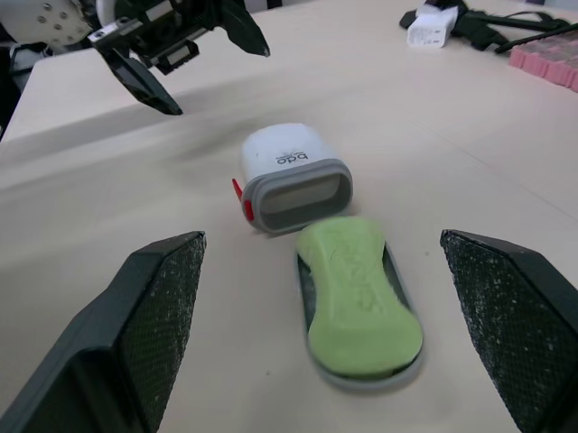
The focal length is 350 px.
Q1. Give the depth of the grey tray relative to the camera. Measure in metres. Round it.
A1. Roughly 0.19 m from the viewpoint.

